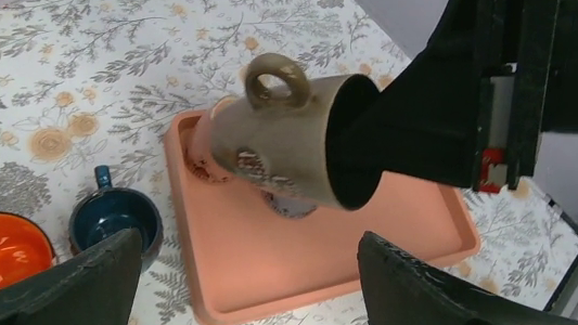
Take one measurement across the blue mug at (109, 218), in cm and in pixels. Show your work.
True span ~ 8.0 cm
Opposite edges: (79, 203), (160, 244)
Span in pixels = sqrt((160 - 79)**2 + (244 - 203)**2) = 91 px
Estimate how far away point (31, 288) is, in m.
0.09
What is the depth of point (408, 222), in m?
0.51
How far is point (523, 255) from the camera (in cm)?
56.4
